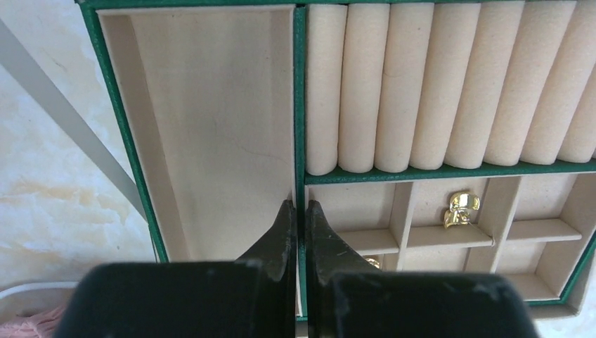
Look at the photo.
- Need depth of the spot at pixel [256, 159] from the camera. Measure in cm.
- ~14.0 cm
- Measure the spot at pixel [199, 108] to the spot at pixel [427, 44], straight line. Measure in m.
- ~0.093 m
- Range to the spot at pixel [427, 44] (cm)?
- ~11.0 cm
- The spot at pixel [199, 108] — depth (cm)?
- ~12.8 cm
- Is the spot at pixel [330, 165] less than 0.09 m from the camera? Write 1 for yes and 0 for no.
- 0
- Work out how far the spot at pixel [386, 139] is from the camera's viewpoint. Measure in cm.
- ~12.5 cm
